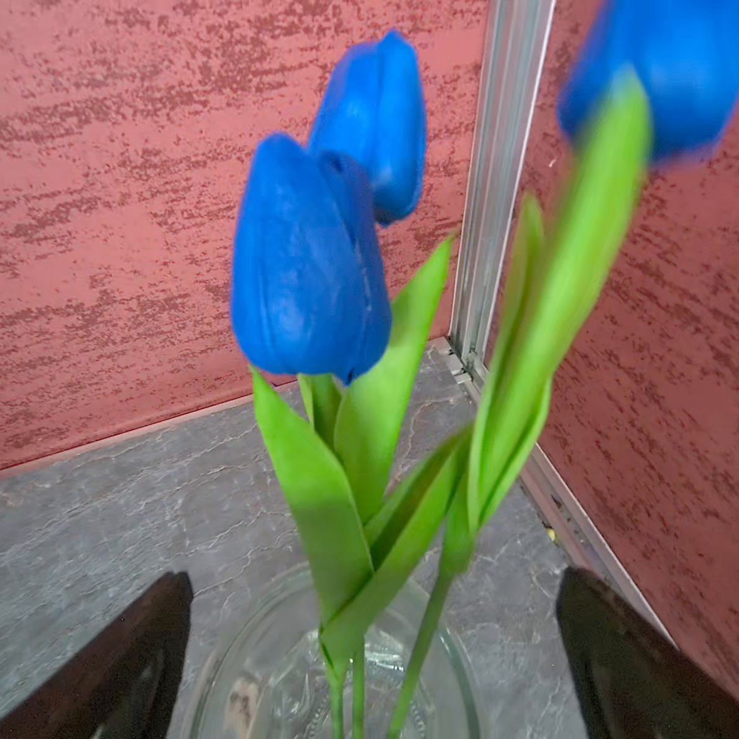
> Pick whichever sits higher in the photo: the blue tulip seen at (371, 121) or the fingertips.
The blue tulip seen at (371, 121).
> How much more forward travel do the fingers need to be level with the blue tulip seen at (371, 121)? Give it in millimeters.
50mm.
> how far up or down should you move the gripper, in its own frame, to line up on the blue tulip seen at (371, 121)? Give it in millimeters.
91mm up.
